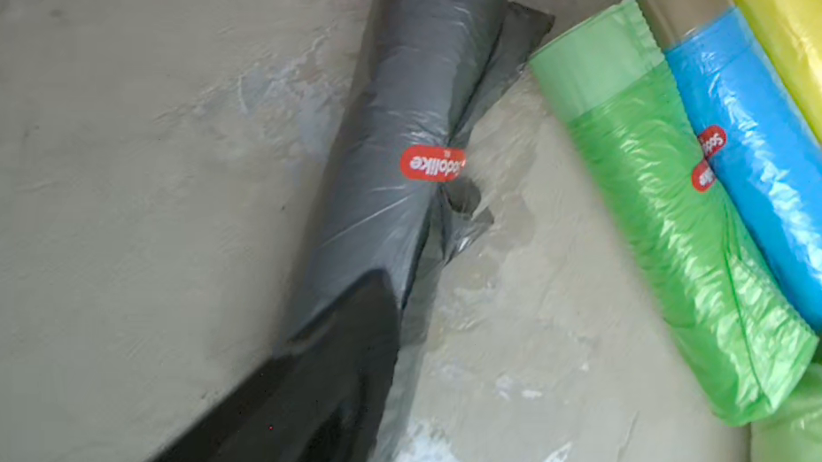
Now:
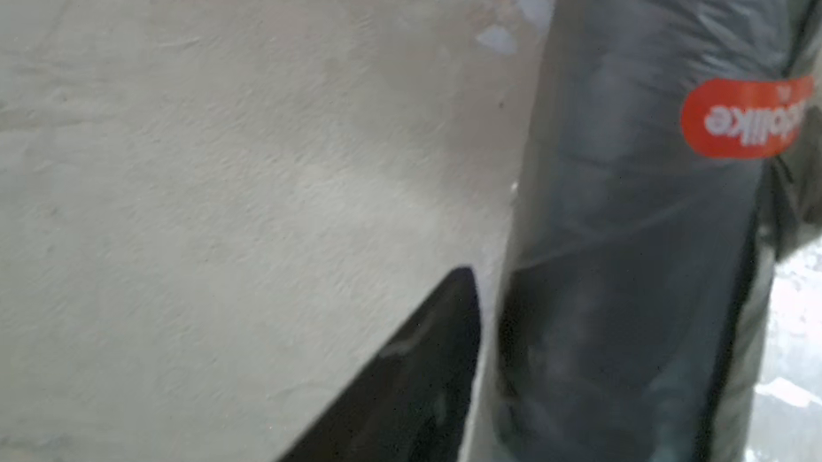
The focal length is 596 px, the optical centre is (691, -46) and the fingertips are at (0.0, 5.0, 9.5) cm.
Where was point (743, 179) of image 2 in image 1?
[425, 191]
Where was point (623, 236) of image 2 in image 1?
[365, 222]
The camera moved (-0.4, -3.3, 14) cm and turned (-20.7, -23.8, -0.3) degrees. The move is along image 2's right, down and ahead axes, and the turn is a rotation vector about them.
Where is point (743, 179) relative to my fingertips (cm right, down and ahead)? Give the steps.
Same point in image 1: (425, 191)
Lens distortion: small, but non-square pixels can throw off triangulation
Depth ≈ 7.9 cm
Right of the camera ≈ 0.7 cm
Down from the camera ≈ 2.8 cm
From the fingertips = (right, down, depth) − fingertips = (0.7, 2.8, 7.9) − (0.0, 5.0, 9.5) = (0.7, -2.2, -1.6) cm
Is that point where the fingertips would close? no
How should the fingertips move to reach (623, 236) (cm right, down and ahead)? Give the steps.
Same point in image 1: (365, 222)
Lens distortion: small
Without the rotation = (365, 222) rotated by (20.7, 23.8, 0.3) degrees = (655, -28)
Parallax in y = -28 − 236 = -264 px
Pixels from centre = -28 − (-46) = 18 px
Depth = (focal length × move down − pixels from centre × move ahead) / parallax = (596 × (-3.3) − 18 × 14) / (-264) = (-1966.8 − 252) / (-264) = -2218.8 / (-264) = 8.4 cm
Right of the camera ≈ -1.0 cm
Down from the camera ≈ 3.7 cm
From the fingertips = (right, down, depth) − fingertips = (-1.0, 3.7, 8.4) − (0.0, 5.0, 9.5) = (-1.0, -1.3, -1.1) cm
Is that point where the fingertips would close? maybe
